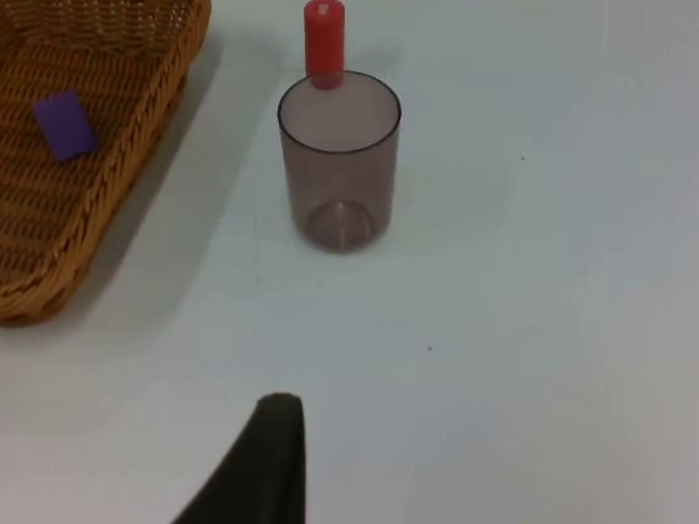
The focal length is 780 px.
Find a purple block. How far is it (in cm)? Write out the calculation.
Position in the image: (62, 124)
Edges: (52, 96), (80, 157)
Apparent size = sqrt((80 - 52)^2 + (157 - 96)^2) = 67 px
Real size ≈ 4.4 cm
Distance = focal length * real size / apparent size = 780 * 4.4 / 67 = 51.2 cm
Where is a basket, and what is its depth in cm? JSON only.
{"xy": [141, 150], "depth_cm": 48.4}
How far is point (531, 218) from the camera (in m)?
0.51
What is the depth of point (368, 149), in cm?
41.9
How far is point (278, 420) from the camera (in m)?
0.10
